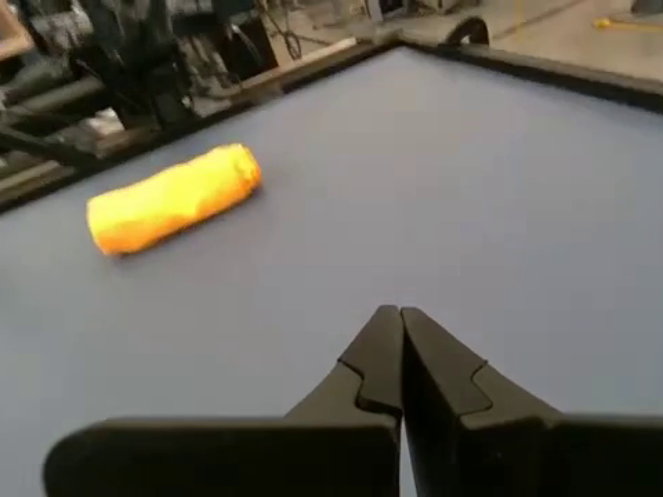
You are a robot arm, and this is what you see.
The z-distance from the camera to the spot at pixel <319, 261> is thirty-one centimetres.
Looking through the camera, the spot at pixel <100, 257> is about forty-three centimetres away.
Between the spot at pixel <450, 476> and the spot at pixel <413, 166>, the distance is thirty-five centimetres.
